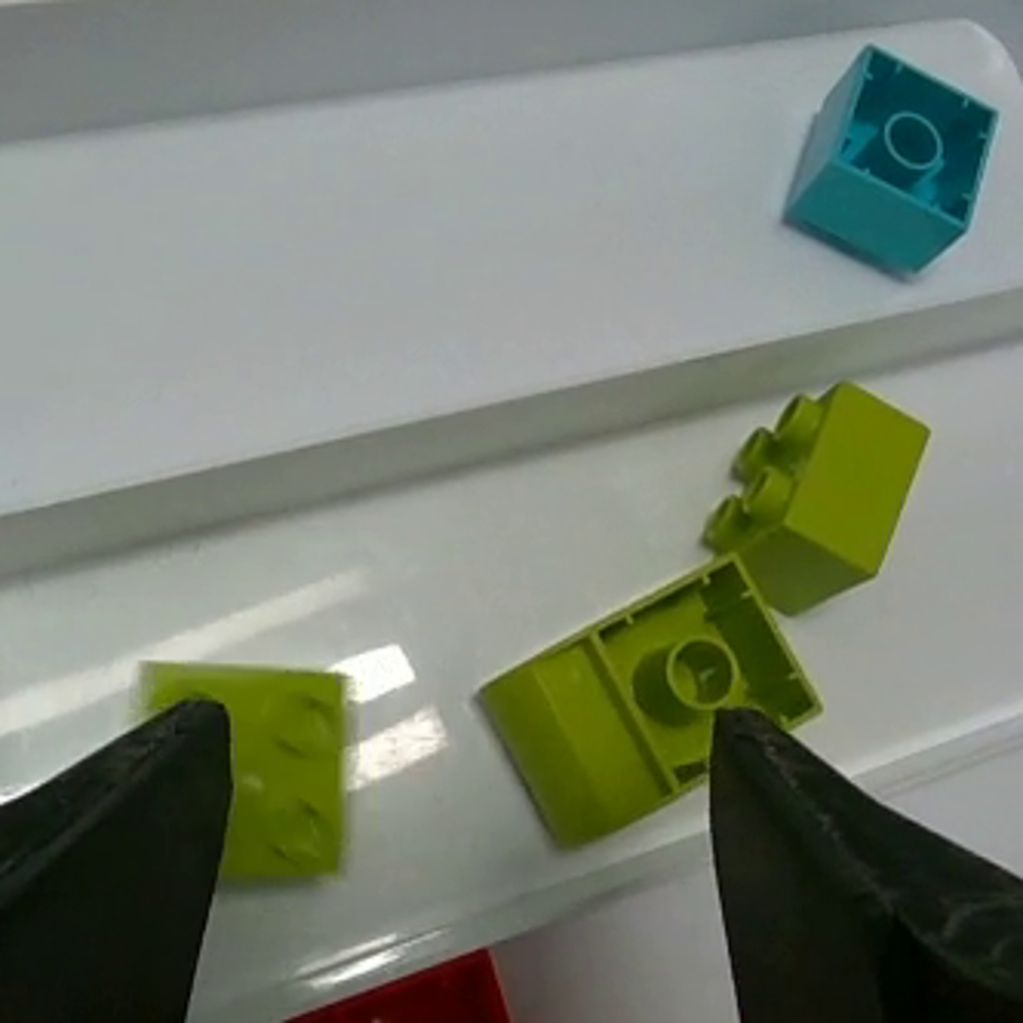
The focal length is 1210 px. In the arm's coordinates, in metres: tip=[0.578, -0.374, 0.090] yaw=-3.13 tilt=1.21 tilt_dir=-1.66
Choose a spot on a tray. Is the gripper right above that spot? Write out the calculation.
Tray: pixel (342, 324)
Where the gripper would land: (381, 801)
Offset right in the picture ≈ -0.011 m
Offset up in the picture ≈ 0.088 m
Picture right, in the arm's axes = (cos(yaw), sin(yaw)) = (cos(-3.13), sin(-3.13)) = (-1.000, -0.012)
Picture up, in the arm's axes = (-sin(yaw), cos(yaw)) = (0.012, -1.000)
Move = offset right * picture right + offset up * picture up = -0.011 * (-1.000, -0.012) + 0.088 * (0.012, -1.000) = (0.012, -0.088) m
Target = tip + move = (0.578, -0.374) + (0.012, -0.088) = (0.590, -0.462) m
Distance to move = sqrt(0.012^2 + (-0.088)^2) = 0.089 m
Lined up (within 0.02 m)? 0.089 >= 0.02, so no
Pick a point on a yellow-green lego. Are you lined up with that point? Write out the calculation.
Yellow-green lego: pixel (809, 523)
Where the gripper would land: (381, 801)
Offset right in the picture ≈ 0.066 m
Offset up in the picture ≈ 0.045 m
Picture right, in the arm's axes = (cos(yaw), sin(yaw)) = (cos(-3.13), sin(-3.13)) = (-1.000, -0.012)
Picture up, in the arm's axes = (-sin(yaw), cos(yaw)) = (0.012, -1.000)
Move = offset right * picture right + offset up * picture up = 0.066 * (-1.000, -0.012) + 0.045 * (0.012, -1.000) = (-0.065, -0.046) m
Target = tip + move = (0.578, -0.374) + (-0.065, -0.046) = (0.513, -0.420) m
Distance to move = sqrt((-0.065)^2 + (-0.046)^2) = 0.080 m
Lined up (within 0.02 m)? 0.080 >= 0.02, so no
